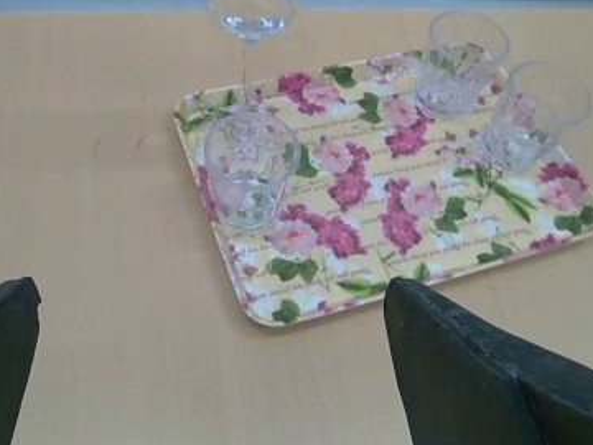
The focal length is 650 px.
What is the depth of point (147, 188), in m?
0.494
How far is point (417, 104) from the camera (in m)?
0.553
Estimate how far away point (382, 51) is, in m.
0.591
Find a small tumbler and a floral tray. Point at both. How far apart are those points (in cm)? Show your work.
Small tumbler: pixel (546, 99), depth ~ 50.5 cm
Floral tray: pixel (394, 195), depth ~ 49.9 cm
Difference across the image ~ 14.3 cm
Depth difference = 50.5 - 49.9 = 0.6 cm
Straight-line distance = sqrt(difference across the image**2 + depth difference**2) = sqrt(14.3**2 + 0.6**2) = 14.3 cm
